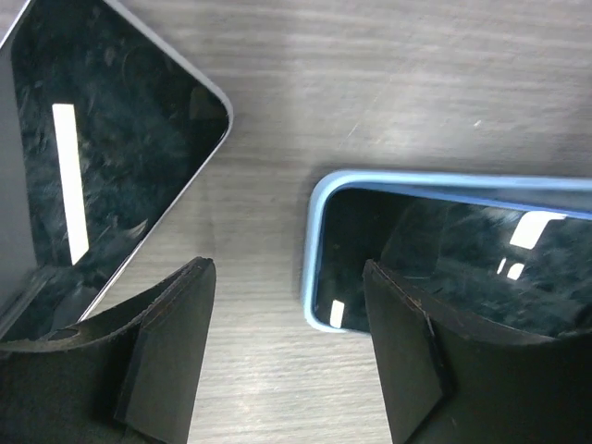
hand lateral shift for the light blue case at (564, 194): 12 cm to the right
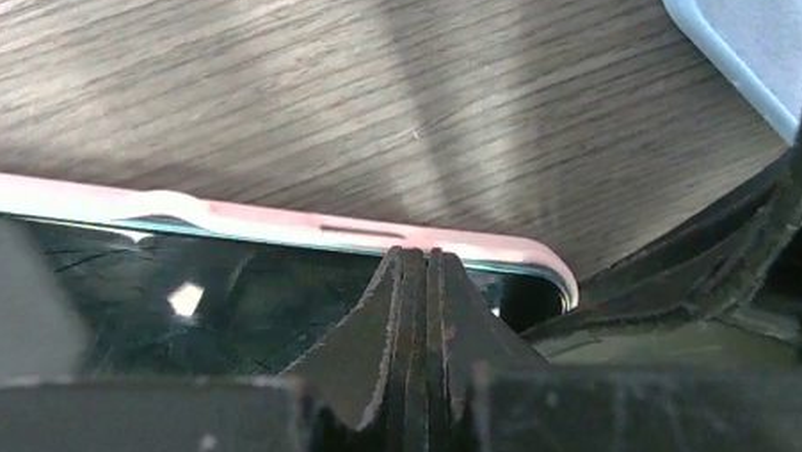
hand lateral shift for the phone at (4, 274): 9 cm to the left
